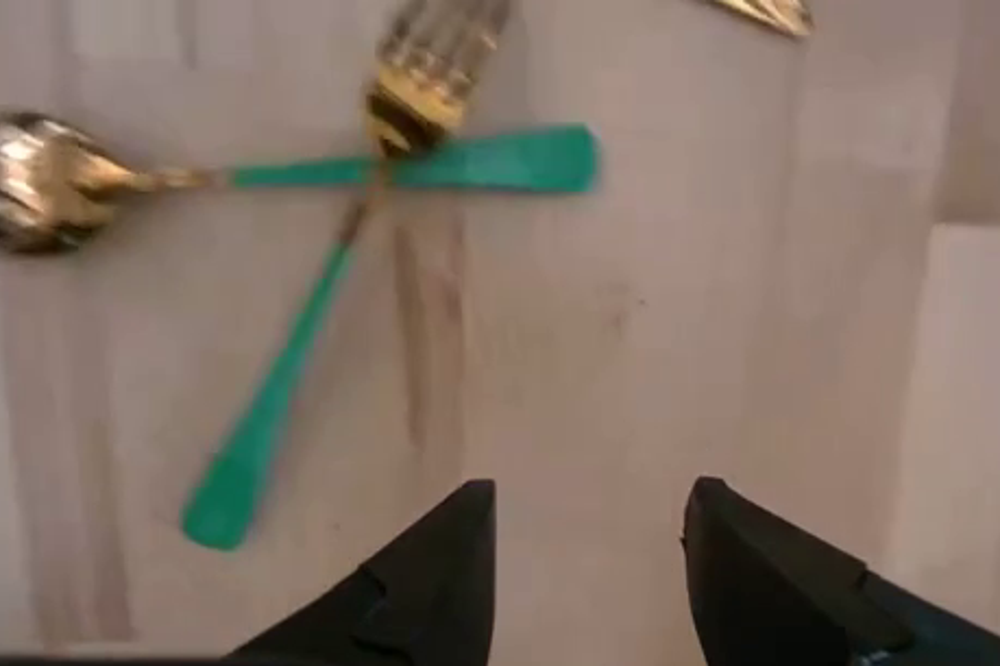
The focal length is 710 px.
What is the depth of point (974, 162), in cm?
20.9
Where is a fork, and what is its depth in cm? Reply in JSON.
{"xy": [436, 46], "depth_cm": 18.2}
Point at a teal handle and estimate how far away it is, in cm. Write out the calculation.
Location: (229, 497)
Edges: (204, 544), (349, 254)
Apparent size = √((349 − 204)² + (544 − 254)²) = 324 px
True size ≈ 9.4 cm
Depth = focal length × true size / apparent size = 710 × 9.4 / 324 = 20.6 cm
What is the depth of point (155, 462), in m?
0.20
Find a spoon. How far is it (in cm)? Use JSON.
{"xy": [25, 186], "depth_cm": 17.0}
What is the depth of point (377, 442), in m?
0.20
